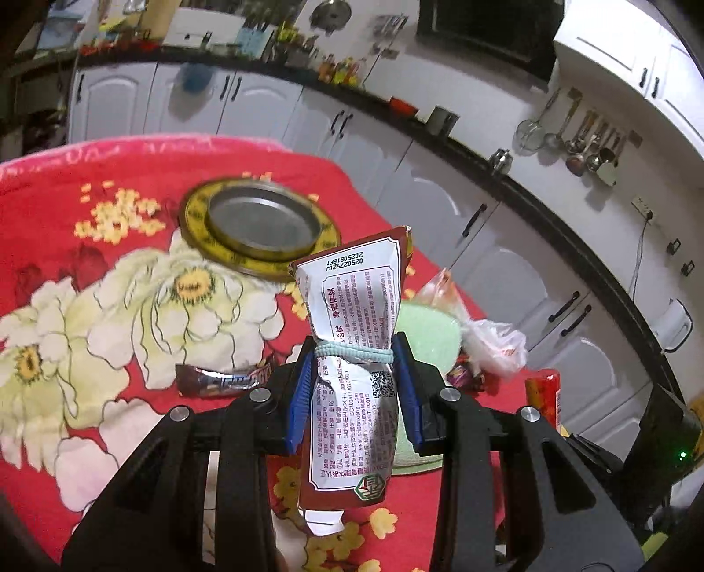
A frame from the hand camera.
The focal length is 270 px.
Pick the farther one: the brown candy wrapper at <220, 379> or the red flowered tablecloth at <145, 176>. the red flowered tablecloth
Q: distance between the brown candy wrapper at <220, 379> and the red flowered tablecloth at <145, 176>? 0.293 meters
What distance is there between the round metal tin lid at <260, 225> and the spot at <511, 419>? 0.305 meters
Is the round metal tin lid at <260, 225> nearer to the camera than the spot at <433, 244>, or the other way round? the round metal tin lid at <260, 225>
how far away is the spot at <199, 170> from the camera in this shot 0.323 meters
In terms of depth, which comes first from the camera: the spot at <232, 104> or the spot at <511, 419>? the spot at <511, 419>
